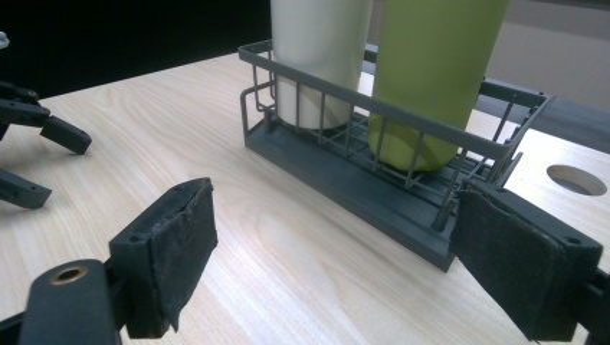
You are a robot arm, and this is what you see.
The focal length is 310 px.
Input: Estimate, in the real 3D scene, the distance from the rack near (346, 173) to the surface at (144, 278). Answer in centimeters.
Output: approximately 22.3 cm
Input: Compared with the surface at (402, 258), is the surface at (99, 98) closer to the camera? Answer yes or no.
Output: no
